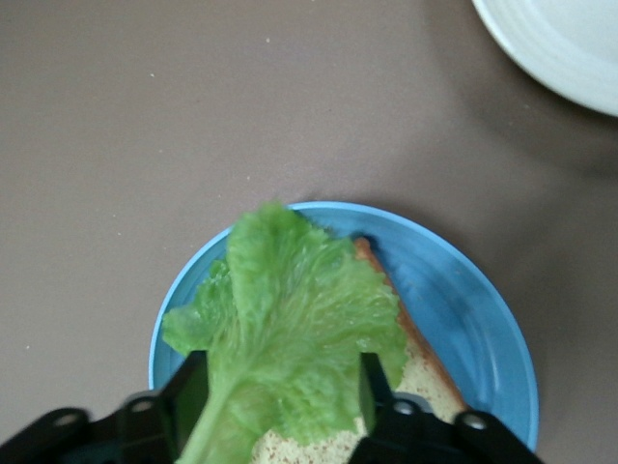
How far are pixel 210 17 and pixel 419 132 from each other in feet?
0.455

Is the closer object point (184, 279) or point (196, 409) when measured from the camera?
point (196, 409)

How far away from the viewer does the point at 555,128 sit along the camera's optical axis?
7.11 inches

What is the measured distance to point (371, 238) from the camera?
0.193 meters

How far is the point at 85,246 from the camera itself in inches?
9.78

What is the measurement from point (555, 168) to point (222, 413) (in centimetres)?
20.4

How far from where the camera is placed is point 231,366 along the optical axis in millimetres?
186

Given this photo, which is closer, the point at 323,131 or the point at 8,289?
the point at 323,131

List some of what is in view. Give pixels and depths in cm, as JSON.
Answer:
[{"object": "brown bread slice", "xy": [425, 378], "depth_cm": 18.3}, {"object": "ruffled green lettuce leaf", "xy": [291, 310], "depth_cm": 18.5}, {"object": "blue plate", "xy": [463, 300], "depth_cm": 18.4}]

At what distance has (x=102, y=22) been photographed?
0.233m

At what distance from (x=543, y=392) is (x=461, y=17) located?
0.197m

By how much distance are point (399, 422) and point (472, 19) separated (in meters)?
0.187

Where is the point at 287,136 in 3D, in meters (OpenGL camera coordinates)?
(-0.014, 0.055, -0.213)

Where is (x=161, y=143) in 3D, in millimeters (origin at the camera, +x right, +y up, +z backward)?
(-93, 56, -230)

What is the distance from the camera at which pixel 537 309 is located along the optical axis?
0.191 metres

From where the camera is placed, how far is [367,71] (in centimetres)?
20.0

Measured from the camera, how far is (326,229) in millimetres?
191

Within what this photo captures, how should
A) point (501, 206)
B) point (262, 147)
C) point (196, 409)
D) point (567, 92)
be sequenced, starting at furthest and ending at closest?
point (262, 147) → point (501, 206) → point (567, 92) → point (196, 409)
